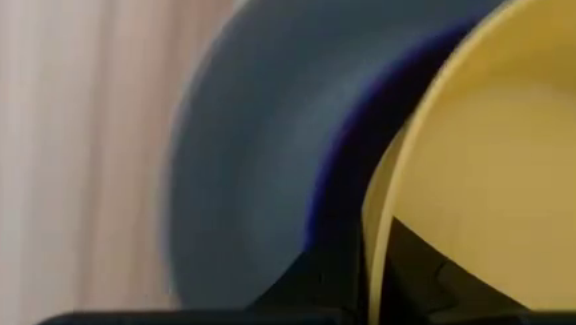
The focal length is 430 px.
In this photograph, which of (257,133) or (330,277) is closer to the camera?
(330,277)

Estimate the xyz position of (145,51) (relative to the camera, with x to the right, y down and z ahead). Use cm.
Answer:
(-5.3, -4.2, 16.5)

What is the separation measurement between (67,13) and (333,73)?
0.334 ft

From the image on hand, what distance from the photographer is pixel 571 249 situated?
0.407ft

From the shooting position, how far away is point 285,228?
0.155 meters

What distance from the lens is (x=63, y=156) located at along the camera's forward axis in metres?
0.163

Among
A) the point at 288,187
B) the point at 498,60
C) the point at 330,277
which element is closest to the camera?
the point at 330,277

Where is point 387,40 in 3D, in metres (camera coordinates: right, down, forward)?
(0.038, -0.046, 0.159)

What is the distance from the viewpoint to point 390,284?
7.4cm

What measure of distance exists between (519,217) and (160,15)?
0.143 metres

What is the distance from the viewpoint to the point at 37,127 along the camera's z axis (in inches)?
6.42

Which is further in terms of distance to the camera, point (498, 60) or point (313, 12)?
point (313, 12)

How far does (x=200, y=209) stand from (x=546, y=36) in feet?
0.400

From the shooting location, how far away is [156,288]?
0.525 feet

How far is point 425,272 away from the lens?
2.72 inches

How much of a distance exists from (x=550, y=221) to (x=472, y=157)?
0.107 ft

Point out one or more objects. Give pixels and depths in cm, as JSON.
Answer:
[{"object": "yellow bowl", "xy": [558, 164], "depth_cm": 12.2}]

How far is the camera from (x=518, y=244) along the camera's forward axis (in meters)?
0.121
